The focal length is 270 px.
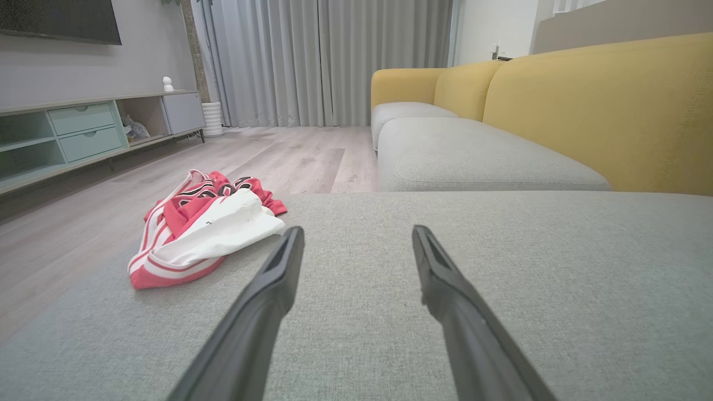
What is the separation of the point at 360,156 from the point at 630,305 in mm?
2088

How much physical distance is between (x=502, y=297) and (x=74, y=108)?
7.405 feet

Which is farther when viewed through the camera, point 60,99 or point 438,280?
point 60,99

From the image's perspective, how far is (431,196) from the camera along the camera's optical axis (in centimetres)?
44.9

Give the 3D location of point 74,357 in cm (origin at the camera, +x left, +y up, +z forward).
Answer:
(21.8, -12.1, 19.2)

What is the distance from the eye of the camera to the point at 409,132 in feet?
3.657

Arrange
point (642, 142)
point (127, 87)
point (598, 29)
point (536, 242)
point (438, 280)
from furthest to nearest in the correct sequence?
point (127, 87) > point (598, 29) > point (642, 142) > point (536, 242) > point (438, 280)

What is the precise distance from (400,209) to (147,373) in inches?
12.65

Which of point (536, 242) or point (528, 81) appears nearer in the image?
point (536, 242)

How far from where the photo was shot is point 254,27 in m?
3.382

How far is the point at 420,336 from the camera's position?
0.200 m

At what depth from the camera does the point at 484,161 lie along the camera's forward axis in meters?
0.717

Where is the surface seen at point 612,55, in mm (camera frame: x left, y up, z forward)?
(-743, 422, 766)

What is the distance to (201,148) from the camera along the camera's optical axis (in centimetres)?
256.6

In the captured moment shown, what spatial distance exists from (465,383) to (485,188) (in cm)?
66.2

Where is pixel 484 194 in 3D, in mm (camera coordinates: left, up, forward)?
(-216, 10, 458)

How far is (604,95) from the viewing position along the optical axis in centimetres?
76.9

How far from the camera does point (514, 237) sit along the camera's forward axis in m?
0.312

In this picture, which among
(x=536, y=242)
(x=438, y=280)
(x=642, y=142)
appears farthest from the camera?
(x=642, y=142)

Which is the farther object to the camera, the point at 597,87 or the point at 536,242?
the point at 597,87

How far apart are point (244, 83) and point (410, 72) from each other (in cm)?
221.0

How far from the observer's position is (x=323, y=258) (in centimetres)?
28.8

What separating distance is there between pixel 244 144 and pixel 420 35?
2.482 m
